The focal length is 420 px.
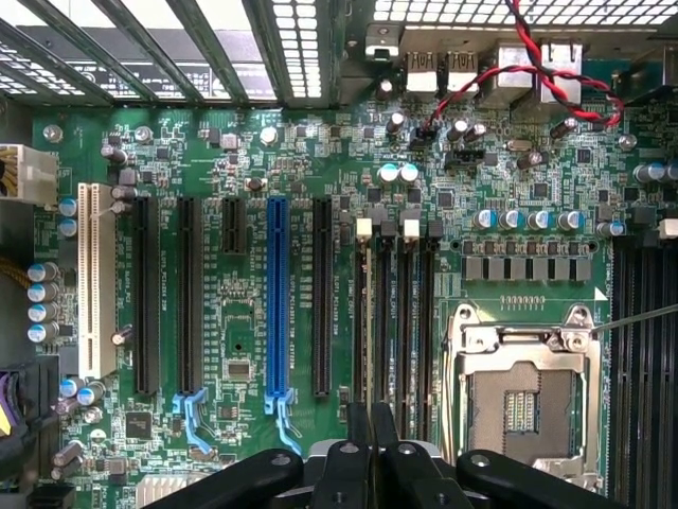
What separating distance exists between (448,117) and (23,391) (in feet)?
0.734

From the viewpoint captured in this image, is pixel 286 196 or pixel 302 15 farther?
pixel 286 196

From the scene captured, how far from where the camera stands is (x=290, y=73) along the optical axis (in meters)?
0.159

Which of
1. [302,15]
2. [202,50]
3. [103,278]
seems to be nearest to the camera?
[302,15]

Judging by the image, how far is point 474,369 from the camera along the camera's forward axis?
0.642 ft

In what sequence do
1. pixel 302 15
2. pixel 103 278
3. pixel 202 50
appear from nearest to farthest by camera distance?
pixel 302 15 < pixel 202 50 < pixel 103 278

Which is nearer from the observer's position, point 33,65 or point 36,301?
point 33,65

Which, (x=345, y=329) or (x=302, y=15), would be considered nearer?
(x=302, y=15)

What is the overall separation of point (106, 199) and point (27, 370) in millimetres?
81

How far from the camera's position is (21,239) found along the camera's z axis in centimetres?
19.0

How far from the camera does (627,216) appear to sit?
200 millimetres

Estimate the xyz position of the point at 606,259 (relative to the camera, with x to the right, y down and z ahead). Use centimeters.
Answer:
(13.0, 0.0, 20.0)

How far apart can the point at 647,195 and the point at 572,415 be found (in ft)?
0.369

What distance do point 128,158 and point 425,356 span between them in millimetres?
168

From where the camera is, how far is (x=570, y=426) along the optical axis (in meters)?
0.200

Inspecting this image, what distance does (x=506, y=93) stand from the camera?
17.9 cm

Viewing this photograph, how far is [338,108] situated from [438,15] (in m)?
0.060

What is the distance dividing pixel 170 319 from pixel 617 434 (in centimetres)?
22.3

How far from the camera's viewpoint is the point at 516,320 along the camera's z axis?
0.656 ft

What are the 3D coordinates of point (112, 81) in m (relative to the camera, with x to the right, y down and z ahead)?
(-0.106, -0.084, 0.194)

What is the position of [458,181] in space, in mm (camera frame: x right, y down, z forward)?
(57, -37, 199)

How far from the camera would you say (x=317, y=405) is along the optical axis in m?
0.199

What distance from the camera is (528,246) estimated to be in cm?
19.9
